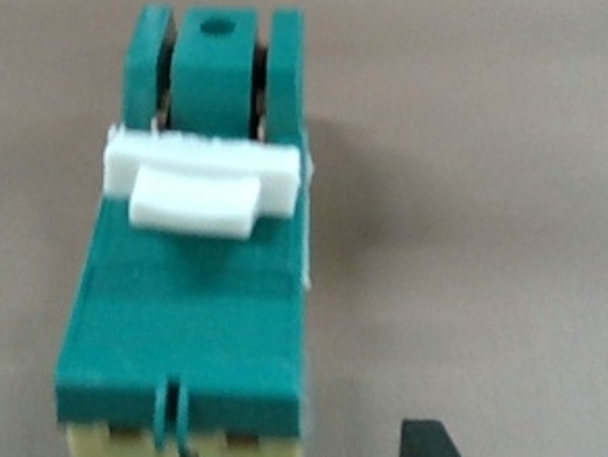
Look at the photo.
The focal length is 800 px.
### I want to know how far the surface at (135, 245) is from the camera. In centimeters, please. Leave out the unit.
15.8

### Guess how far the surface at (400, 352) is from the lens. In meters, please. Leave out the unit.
0.181

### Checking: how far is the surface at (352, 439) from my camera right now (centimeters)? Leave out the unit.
16.4

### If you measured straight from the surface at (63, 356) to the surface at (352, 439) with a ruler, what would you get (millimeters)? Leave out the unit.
60

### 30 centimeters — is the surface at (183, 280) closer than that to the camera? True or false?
True

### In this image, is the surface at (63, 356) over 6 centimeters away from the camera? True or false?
True

